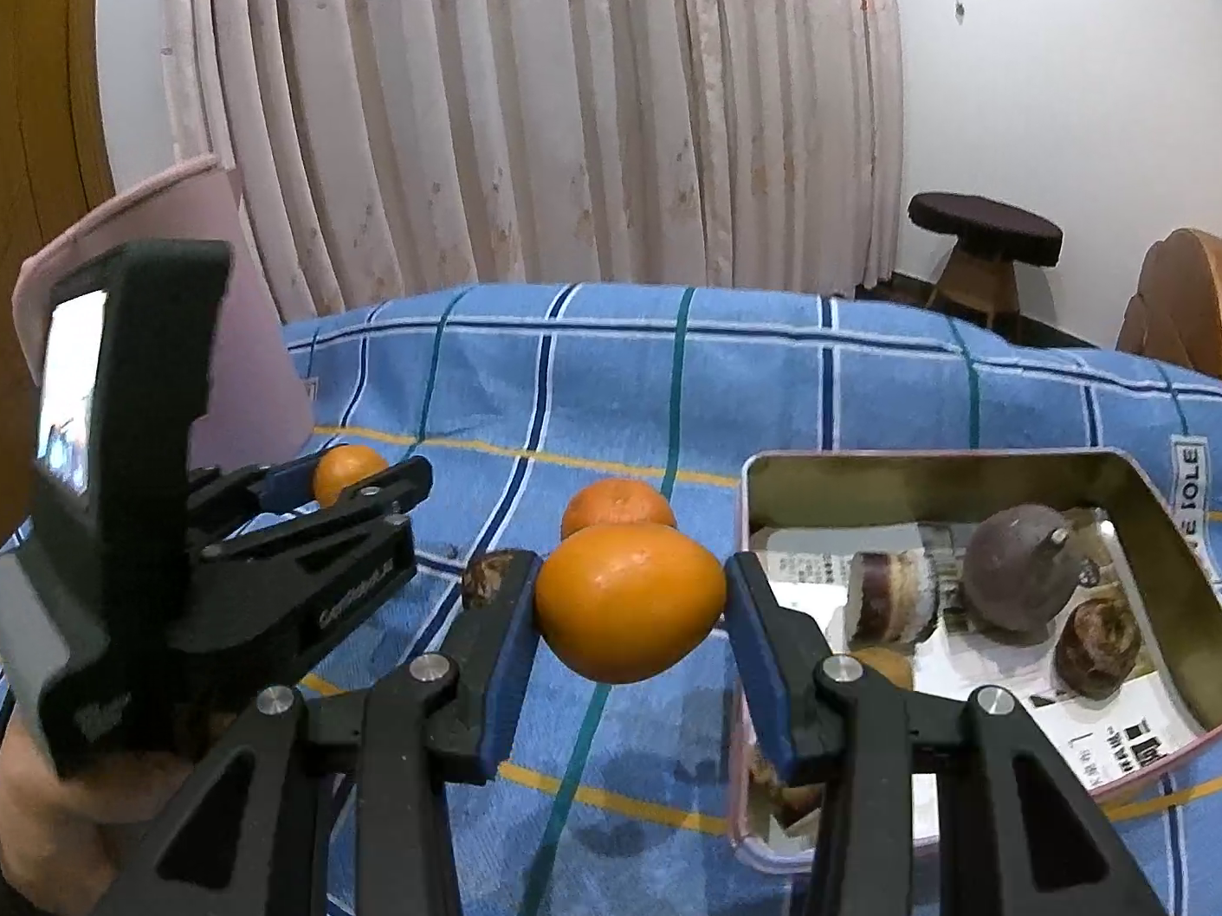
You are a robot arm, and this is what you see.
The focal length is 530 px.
Operator: check: width of the orange fruit at (626, 599) < 90 mm?
Robot: Yes
Operator: Let me know the depth of the stool at (997, 236). Tell me briefly.
Robot: Around 1379 mm.
